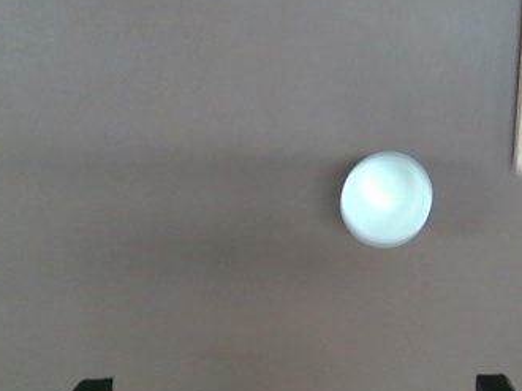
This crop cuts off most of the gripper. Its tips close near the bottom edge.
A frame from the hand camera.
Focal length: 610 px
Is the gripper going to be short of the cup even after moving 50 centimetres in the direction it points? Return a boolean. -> False
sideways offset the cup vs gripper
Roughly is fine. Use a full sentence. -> The left-right offset of the cup with respect to the end effector is 6 centimetres to the right.
